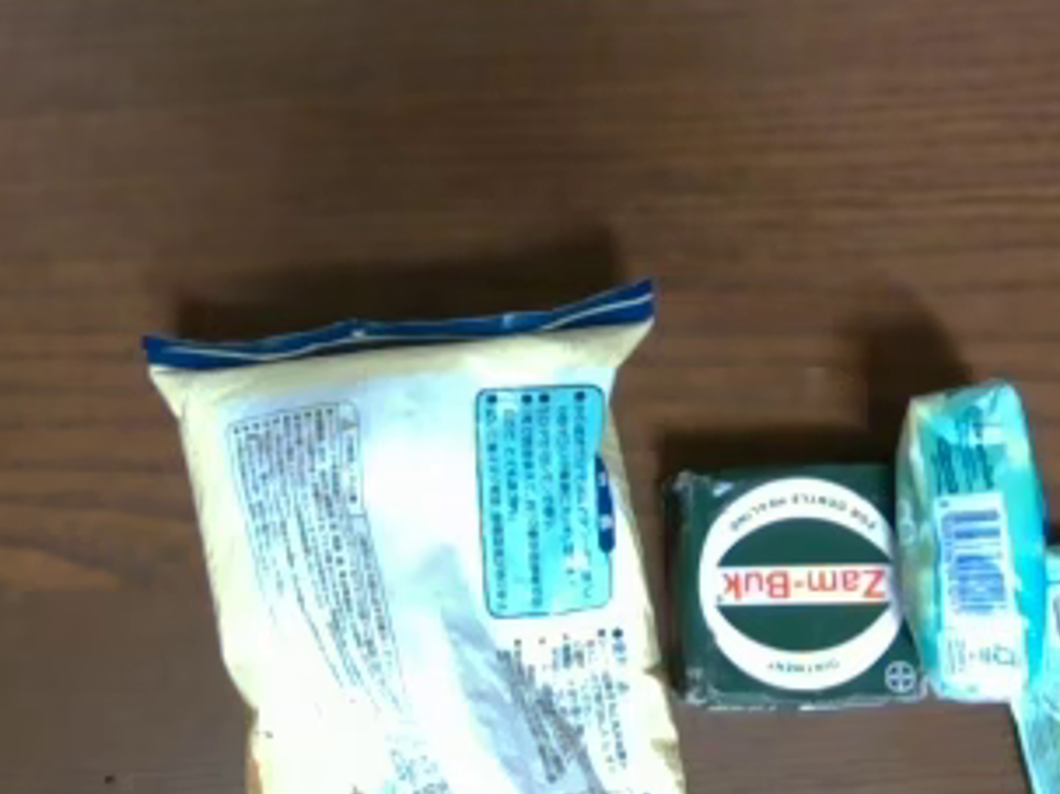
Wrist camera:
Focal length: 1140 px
is the green Zam-Buk box thinner than 3 cm across
=> No
